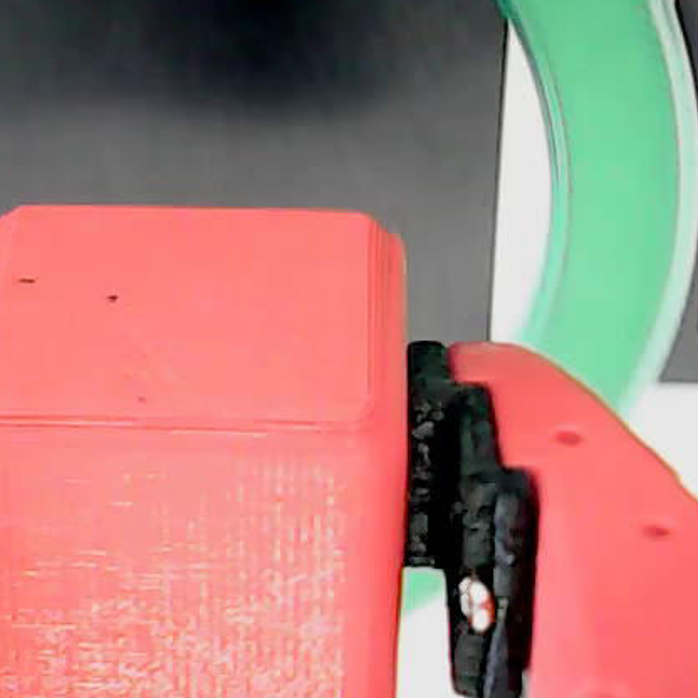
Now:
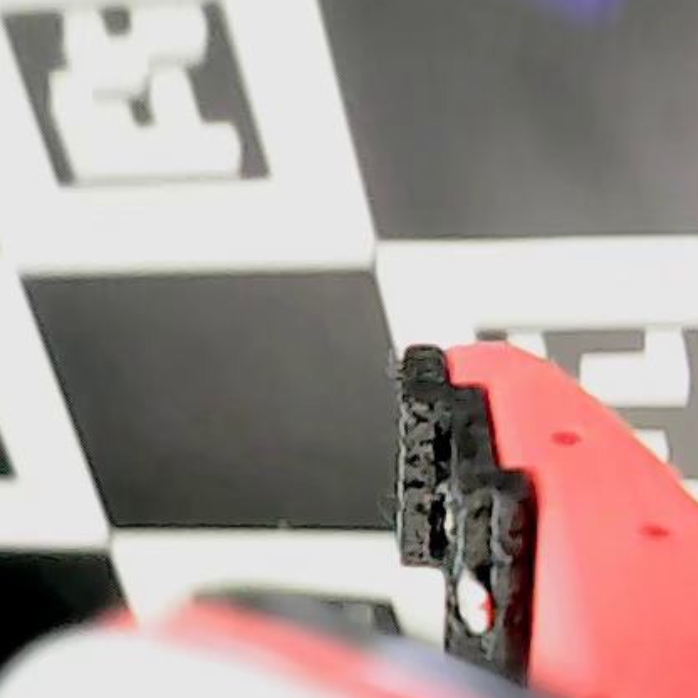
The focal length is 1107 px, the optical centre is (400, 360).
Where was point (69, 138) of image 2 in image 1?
out of view
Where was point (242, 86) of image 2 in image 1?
out of view
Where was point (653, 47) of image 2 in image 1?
out of view
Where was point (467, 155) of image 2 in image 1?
out of view
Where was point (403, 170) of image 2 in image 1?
out of view
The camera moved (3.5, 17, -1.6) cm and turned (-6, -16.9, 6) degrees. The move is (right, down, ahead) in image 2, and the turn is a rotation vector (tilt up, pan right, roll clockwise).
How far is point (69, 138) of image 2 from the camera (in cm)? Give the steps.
Same point in image 1: out of view, so can't triangulate
Depth: about 19.6 cm
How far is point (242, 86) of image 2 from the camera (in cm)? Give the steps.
Same point in image 1: out of view, so can't triangulate
Depth: about 18.3 cm
